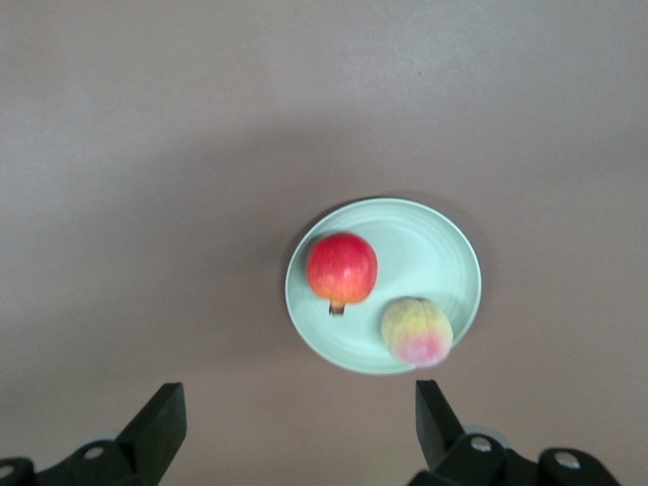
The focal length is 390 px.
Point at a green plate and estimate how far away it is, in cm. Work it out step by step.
Pixel: (426, 257)
Edge pixels: (300, 333), (464, 235)
Apparent size = √((464 - 300)² + (333 - 235)²) = 191 px
Physical size ≈ 22.5 cm
Depth = focal length · physical size / apparent size = 390 · 22.5 / 191 = 45.9 cm
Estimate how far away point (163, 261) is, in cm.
48.0
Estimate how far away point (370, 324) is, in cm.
48.9
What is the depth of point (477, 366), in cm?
50.7
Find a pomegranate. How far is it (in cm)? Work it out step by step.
Pixel: (342, 262)
Edge pixels: (321, 239), (363, 300)
Apparent size = √((363 - 321)² + (300 - 239)²) = 74 px
Physical size ≈ 7.6 cm
Depth = focal length · physical size / apparent size = 390 · 7.6 / 74 = 40.1 cm
